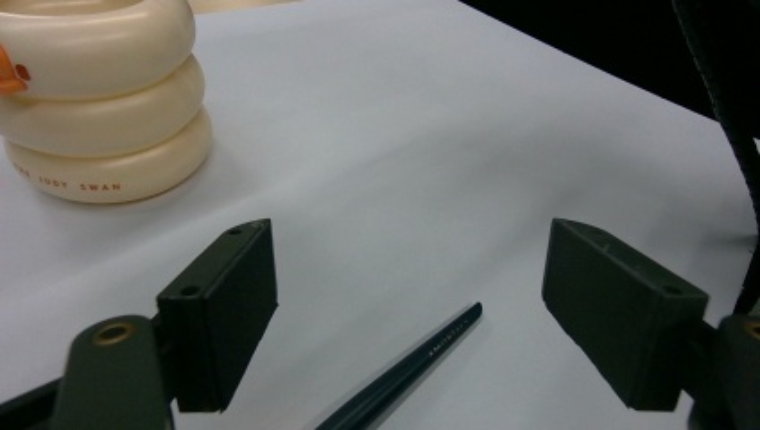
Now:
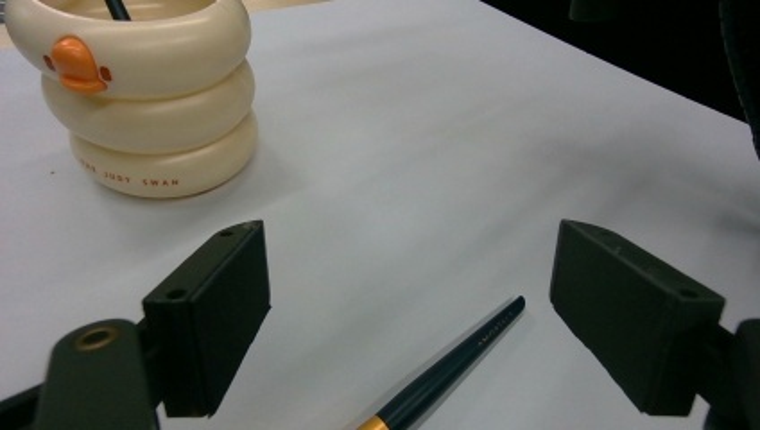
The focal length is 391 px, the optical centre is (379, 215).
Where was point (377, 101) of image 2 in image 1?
[344, 101]
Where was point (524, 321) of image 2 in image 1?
[481, 327]
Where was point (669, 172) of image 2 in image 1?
[639, 173]
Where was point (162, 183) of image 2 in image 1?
[102, 188]
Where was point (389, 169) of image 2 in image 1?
[352, 171]
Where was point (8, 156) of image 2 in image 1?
out of view
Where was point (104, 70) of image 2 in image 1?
[21, 69]
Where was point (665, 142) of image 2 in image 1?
[637, 142]
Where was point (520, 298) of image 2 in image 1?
[478, 304]
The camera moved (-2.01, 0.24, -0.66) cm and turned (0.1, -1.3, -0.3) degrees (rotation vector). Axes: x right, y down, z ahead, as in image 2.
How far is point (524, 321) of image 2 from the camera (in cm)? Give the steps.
Same point in image 1: (481, 327)
Lens distortion: small
With the camera's turn undone = (481, 327) rotated by (-0.1, 1.3, 0.3) degrees = (490, 329)
Shift in x = 490 - 524 = -34 px
Pixels from centre = 490 - 379 = 111 px
Depth = (focal length * move right - pixels from centre * move ahead) / shift = (391 * (-2.01) - 111 * (-0.66)) / (-34) = (-785.91 - (-73.26)) / (-34) = -712.65 / (-34) = 21.0 cm
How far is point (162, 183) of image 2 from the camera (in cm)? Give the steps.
Same point in image 1: (102, 188)
Lens distortion: small
With the camera's turn undone = (102, 188) rotated by (-0.1, 1.3, 0.3) degrees = (115, 188)
Shift in x = 115 - 162 = -47 px
Pixels from centre = 115 - 379 = -264 px
Depth = (focal length * move right - pixels from centre * move ahead) / shift = (391 * (-2.01) - (-264) * (-0.66)) / (-47) = (-785.91 - 174.24) / (-47) = -960.15 / (-47) = 20.4 cm
